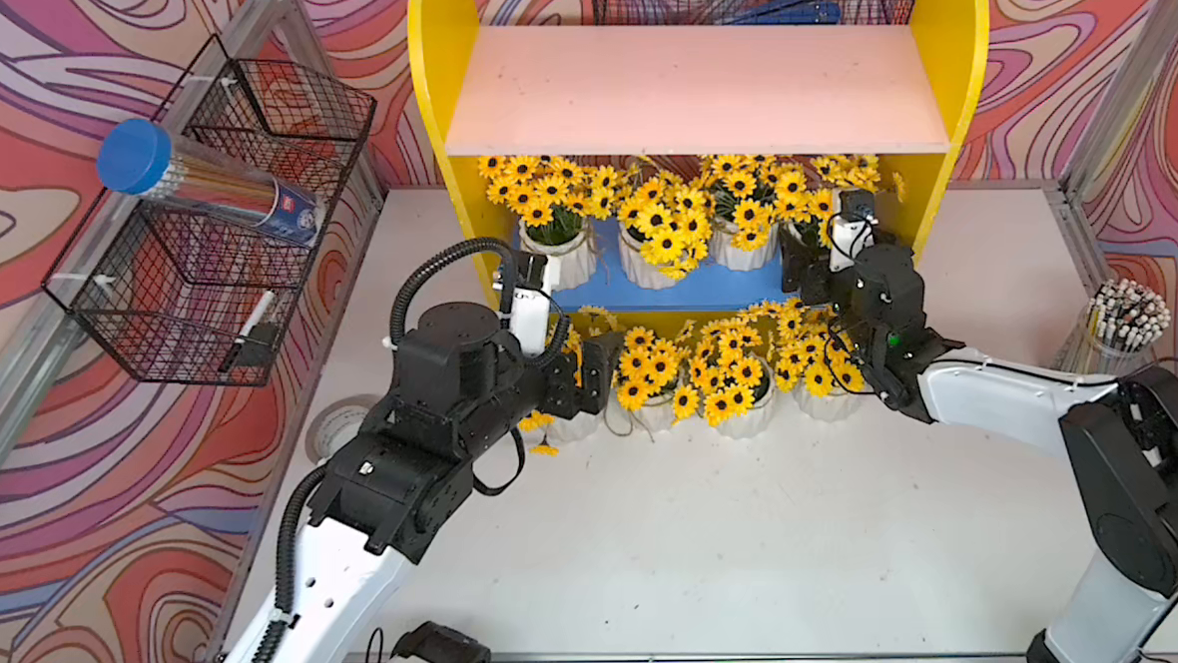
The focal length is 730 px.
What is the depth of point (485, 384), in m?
0.536
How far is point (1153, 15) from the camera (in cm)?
102.0
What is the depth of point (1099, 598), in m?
0.576
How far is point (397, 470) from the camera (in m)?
0.490
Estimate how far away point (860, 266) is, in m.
0.717
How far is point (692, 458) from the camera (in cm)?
93.3
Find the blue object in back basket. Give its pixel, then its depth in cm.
(803, 8), 90.3 cm
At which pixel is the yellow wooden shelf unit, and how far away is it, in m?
(620, 169), 0.904 m
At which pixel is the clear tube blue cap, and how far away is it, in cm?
(138, 158), 64.0 cm
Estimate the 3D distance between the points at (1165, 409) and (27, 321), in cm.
88.6
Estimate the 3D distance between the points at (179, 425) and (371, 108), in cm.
41.1
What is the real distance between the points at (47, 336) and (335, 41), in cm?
56.6
